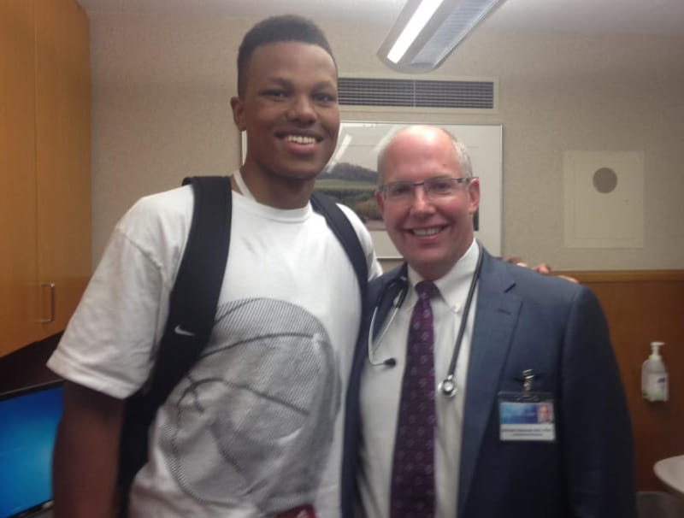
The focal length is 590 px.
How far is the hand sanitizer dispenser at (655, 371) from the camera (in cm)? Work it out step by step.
Endpoints: (655, 341), (655, 402)
Actual size ≈ 28.6 cm
Apparent size = 402 - 341 = 61 px
Depth = focal length * actual size / apparent size = 590 * 28.6 / 61 = 276.6 cm
